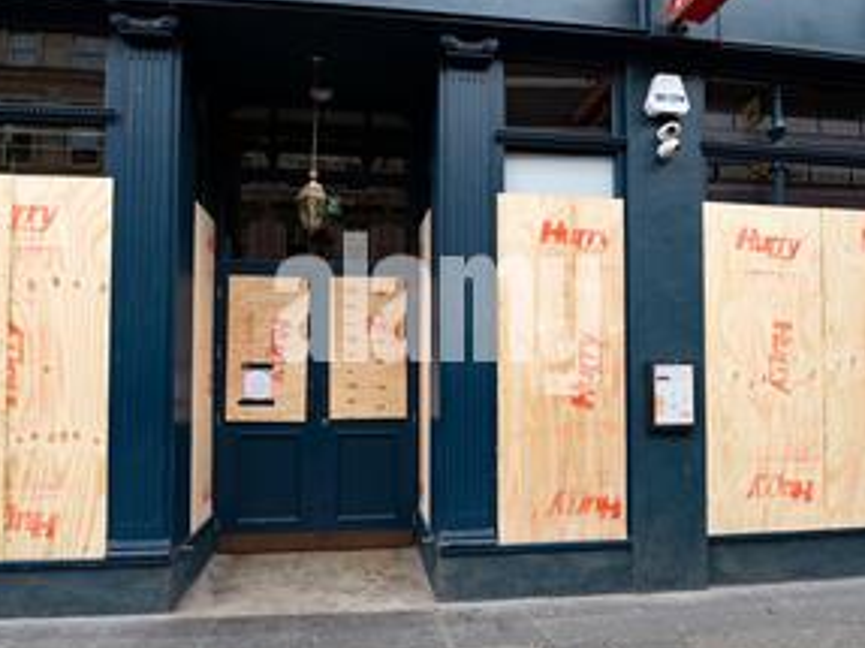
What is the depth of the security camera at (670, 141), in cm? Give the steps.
Edges: (669, 120), (668, 161)
True size ≈ 36.4 cm
Size in pixels = √((669 − 668)² + (161 − 120)²) = 41 px
Focal length ≈ 620 px
Distance from the camera = focal length × true size ÷ size in pixels = 620 × 36.4 ÷ 41 = 550.4 cm
